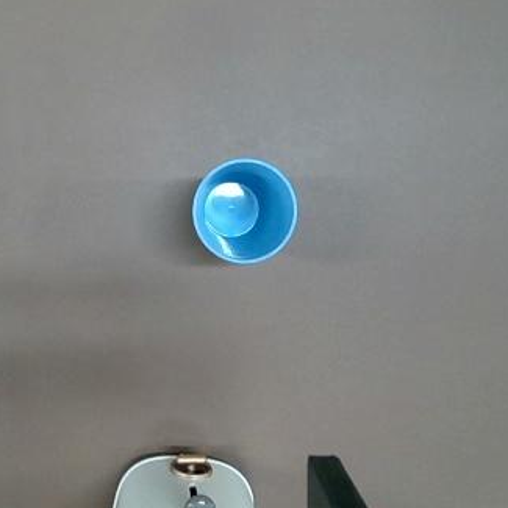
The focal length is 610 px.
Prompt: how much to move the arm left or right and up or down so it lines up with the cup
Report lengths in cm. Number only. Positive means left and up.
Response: (-8.5, 5.5)

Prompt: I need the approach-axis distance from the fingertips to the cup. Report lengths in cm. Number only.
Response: 41.5

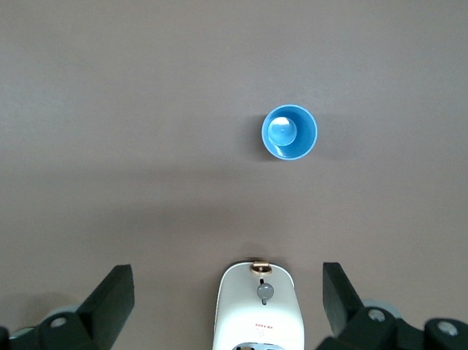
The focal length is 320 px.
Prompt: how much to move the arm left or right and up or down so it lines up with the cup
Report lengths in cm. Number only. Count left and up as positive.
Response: (-8.5, 5.5)

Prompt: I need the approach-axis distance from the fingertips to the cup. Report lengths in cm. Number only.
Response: 41.5

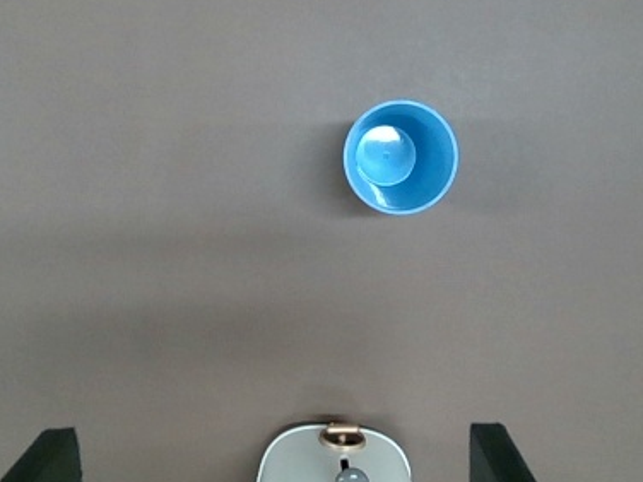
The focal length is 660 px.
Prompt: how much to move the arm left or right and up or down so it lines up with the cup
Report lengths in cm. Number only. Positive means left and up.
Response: (-8.5, 4.5)

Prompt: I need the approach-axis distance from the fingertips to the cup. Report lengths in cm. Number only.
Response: 41.4

